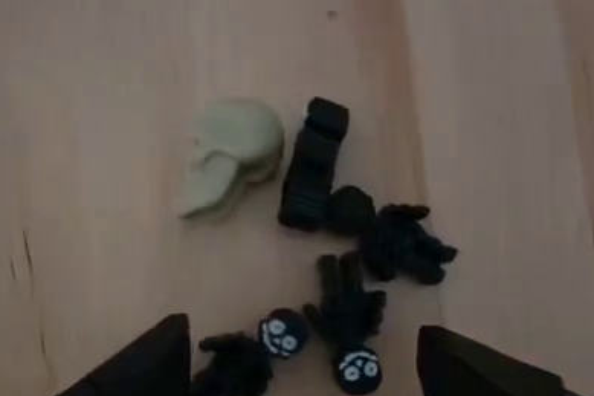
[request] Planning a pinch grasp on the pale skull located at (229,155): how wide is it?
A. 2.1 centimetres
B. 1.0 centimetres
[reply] A.
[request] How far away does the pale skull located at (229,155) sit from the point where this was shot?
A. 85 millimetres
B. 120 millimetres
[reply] B.
